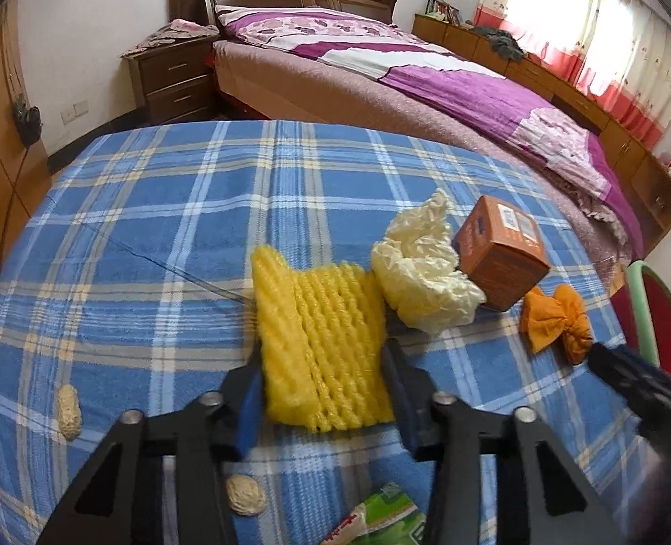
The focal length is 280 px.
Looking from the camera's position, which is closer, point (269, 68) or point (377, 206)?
point (377, 206)

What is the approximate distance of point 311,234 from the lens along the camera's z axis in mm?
173

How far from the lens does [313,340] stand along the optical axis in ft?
0.382

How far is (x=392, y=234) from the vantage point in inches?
5.27

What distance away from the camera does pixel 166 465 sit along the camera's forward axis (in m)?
0.085

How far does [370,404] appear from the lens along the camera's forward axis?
0.351 ft

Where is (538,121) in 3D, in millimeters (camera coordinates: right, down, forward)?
(746, -552, 726)

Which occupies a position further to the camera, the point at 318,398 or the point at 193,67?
the point at 193,67

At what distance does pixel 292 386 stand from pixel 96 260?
5.99 inches

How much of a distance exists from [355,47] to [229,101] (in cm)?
69.1

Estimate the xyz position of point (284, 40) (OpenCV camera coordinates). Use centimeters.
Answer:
(-22.2, -103.7, 93.7)

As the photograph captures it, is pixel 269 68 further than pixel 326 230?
Yes

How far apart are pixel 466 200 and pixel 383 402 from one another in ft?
0.640

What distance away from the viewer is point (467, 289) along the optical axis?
0.356 feet

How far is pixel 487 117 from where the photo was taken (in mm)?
588

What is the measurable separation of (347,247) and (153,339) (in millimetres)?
122

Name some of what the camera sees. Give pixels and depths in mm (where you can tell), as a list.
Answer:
- crumpled cream wrapper (425, 271): 115 mm
- yellow foam fruit net (320, 336)
- tilted orange carton (499, 257): 129 mm
- orange knotted bag (559, 322): 143 mm
- blue plaid tablecloth (149, 225): 157 mm
- purple-quilted bed (425, 74): 694 mm

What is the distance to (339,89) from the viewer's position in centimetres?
74.0
